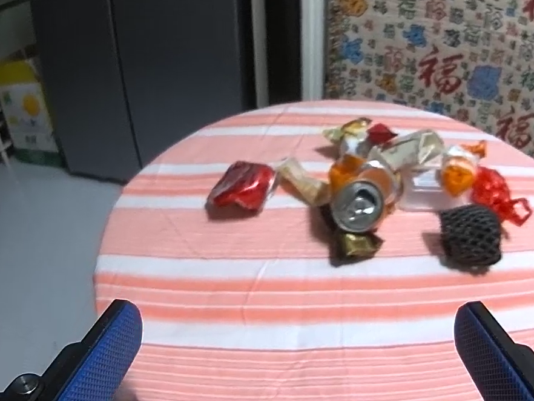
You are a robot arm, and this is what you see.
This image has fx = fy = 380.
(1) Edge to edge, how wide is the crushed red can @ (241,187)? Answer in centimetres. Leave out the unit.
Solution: 6.3
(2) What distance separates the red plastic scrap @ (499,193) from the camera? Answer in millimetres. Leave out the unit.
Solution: 398
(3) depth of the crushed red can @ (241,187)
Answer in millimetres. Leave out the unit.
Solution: 398
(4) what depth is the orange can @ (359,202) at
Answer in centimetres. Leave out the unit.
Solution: 36.5
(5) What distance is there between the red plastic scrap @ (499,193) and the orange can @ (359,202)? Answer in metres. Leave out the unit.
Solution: 0.180
